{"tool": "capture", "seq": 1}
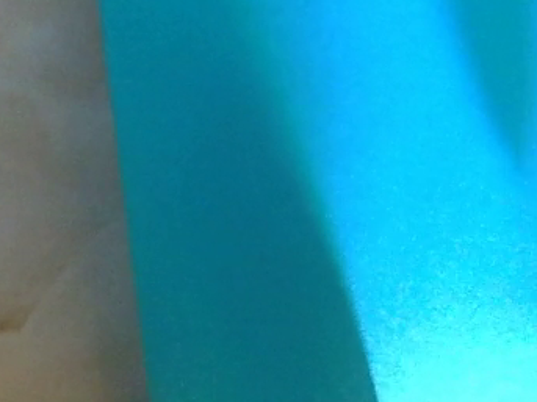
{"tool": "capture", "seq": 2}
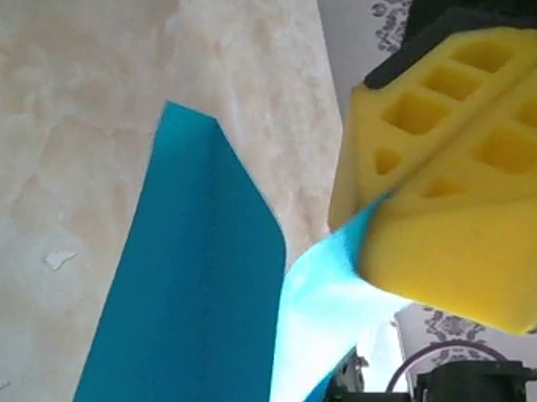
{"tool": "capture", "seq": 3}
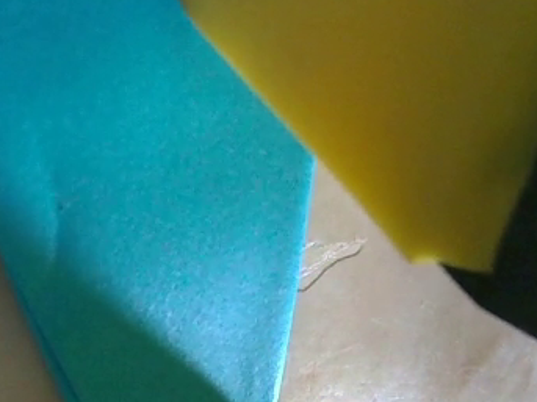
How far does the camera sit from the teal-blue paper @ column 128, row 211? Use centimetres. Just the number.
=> 6.6
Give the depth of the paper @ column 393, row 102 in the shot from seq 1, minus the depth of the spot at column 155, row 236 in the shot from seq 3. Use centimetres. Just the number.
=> 2.6
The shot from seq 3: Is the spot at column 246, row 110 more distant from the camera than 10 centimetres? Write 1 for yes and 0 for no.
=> 0
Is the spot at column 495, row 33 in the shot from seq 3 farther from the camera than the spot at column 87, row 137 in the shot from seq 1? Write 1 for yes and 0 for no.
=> 0
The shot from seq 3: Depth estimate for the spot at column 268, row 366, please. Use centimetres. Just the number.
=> 8.6
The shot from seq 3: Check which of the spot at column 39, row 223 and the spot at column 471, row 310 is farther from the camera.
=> spot at column 471, row 310
